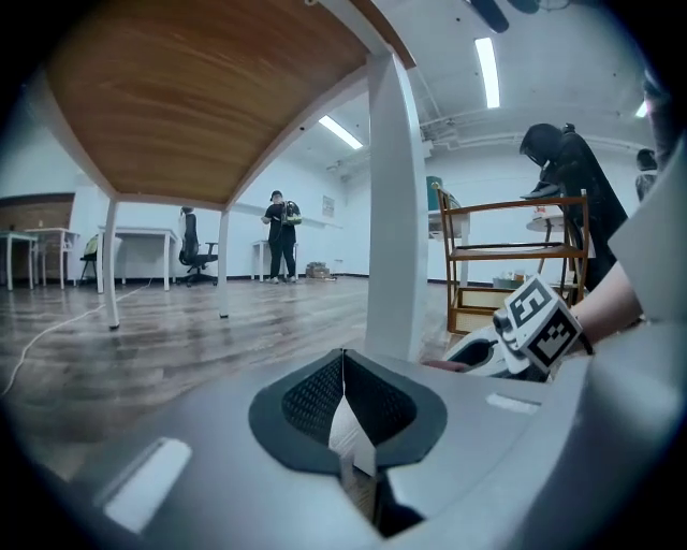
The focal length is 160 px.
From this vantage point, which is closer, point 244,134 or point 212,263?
point 244,134

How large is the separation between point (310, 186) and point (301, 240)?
139.5 centimetres

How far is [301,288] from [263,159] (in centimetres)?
188.1

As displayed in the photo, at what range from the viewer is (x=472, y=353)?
7.53 inches

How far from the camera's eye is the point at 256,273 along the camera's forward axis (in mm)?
3031

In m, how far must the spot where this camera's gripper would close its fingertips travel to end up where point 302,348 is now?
0.601

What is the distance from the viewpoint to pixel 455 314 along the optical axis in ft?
2.360

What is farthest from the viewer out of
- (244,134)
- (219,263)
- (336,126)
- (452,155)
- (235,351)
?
(452,155)

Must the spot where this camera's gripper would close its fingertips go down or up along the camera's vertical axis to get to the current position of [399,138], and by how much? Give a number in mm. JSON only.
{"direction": "up", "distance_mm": 196}

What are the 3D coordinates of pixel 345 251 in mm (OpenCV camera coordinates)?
(86, -592, 4712)

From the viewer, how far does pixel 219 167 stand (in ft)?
1.569

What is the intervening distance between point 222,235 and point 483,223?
3.916 m

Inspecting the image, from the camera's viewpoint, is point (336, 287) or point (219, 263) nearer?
point (219, 263)

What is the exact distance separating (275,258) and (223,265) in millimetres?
1703

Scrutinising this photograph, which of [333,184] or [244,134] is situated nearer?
[244,134]

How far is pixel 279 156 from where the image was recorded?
3019 mm

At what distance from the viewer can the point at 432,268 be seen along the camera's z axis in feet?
10.374

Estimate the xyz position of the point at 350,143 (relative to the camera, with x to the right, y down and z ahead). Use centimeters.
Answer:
(16.6, -256.4, 272.8)

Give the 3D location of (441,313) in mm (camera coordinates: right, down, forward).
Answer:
(773, 320, 1123)

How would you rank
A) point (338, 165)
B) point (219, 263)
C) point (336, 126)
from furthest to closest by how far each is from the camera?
1. point (338, 165)
2. point (336, 126)
3. point (219, 263)

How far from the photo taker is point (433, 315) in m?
1.076

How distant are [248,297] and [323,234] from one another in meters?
3.053

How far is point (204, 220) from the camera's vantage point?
7.320 feet

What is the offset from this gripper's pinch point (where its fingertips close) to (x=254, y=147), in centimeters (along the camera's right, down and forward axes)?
(-29.1, -45.8, 30.2)

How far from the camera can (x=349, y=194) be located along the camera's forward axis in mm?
4538

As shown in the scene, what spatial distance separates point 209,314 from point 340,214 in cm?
428.3

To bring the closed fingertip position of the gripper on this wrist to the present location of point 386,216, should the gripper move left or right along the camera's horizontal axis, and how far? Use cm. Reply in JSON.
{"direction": "right", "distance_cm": 3.9}
